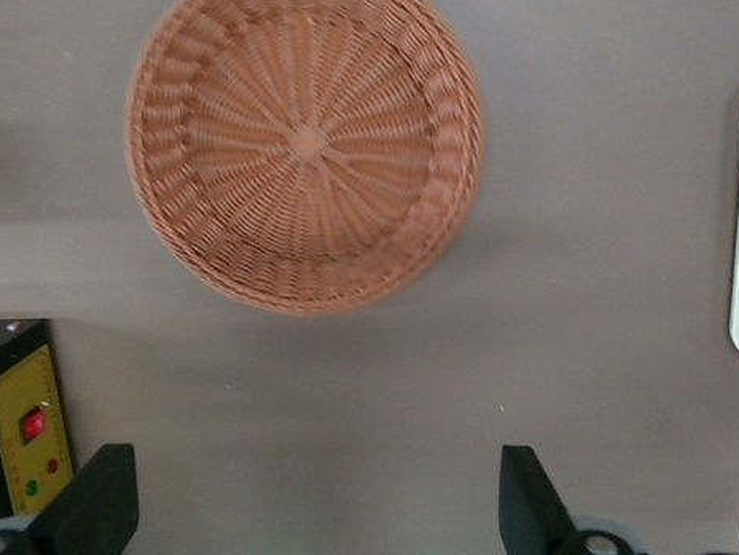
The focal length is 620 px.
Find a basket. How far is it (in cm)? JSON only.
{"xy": [306, 109], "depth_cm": 54.7}
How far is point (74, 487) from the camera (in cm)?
12.5
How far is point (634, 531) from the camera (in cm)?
64.4
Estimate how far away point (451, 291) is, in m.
0.590
